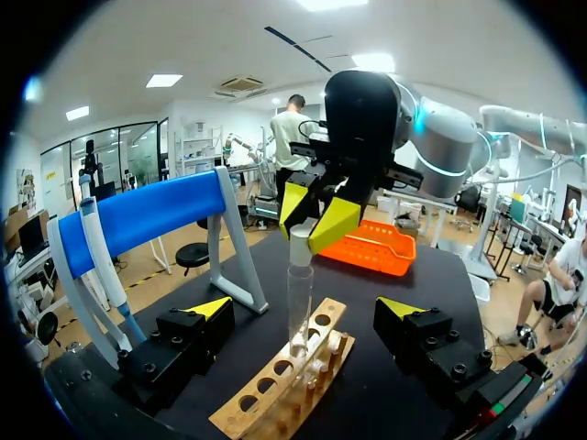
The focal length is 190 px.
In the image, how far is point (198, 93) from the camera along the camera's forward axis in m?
3.13

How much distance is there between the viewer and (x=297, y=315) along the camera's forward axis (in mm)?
155

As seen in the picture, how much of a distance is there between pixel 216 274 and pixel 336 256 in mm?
319

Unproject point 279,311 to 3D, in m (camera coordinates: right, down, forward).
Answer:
(-0.046, 0.165, 0.363)

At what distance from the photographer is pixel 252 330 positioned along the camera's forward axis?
0.31 m

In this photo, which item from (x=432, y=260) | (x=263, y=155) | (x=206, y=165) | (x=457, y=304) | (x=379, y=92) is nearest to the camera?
(x=379, y=92)

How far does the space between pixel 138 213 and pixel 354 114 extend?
264 millimetres

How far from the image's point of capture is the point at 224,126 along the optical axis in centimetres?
443.3

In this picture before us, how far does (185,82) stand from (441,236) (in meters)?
5.23

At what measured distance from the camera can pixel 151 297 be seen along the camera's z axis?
124.1 cm

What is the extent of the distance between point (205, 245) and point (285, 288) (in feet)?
3.96

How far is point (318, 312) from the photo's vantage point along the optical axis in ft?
0.85

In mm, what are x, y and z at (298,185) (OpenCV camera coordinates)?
(-3, -37, 163)

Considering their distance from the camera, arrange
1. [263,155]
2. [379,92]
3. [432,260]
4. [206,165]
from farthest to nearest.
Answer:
[206,165], [263,155], [432,260], [379,92]

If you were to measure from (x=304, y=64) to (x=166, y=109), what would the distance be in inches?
142.43

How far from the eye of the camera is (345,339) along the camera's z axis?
0.23m

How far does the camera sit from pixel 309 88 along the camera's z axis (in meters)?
3.44

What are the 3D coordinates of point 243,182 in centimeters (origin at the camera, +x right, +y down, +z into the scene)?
(-168.7, -132.2, 532.3)

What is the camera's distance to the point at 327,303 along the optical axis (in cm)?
27.3

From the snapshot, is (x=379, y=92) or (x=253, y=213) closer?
(x=379, y=92)

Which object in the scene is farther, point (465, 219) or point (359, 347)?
point (465, 219)

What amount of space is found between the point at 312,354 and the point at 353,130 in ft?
0.80
